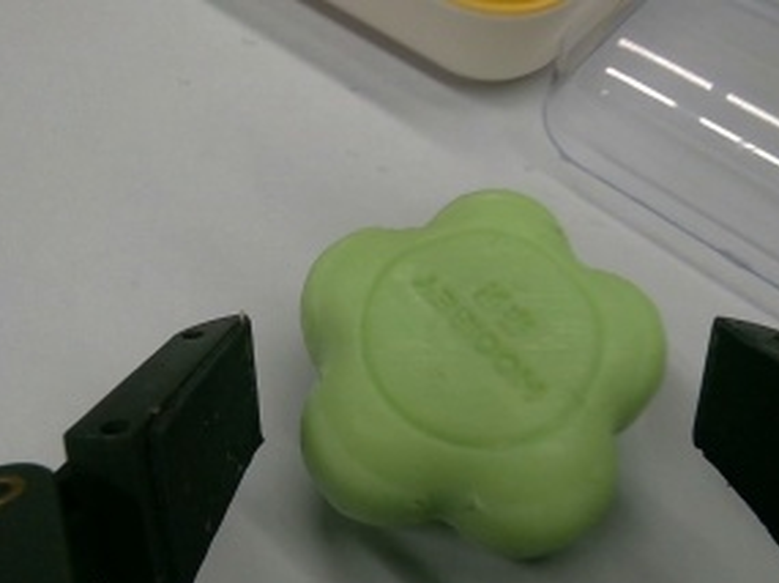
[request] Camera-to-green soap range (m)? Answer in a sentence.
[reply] The distance from the camera to the green soap is 0.093 meters.
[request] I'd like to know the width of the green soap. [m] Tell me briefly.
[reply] The green soap has a width of 0.058 meters.
